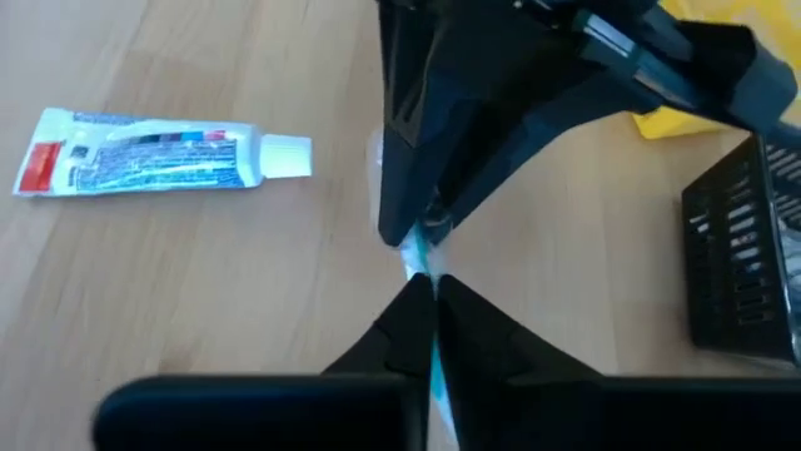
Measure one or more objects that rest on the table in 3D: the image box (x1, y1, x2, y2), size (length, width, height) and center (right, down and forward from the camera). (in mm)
- white toothpaste tube: [14, 108, 312, 197]; [100, 36, 18]; [-85, -26, 153] mm

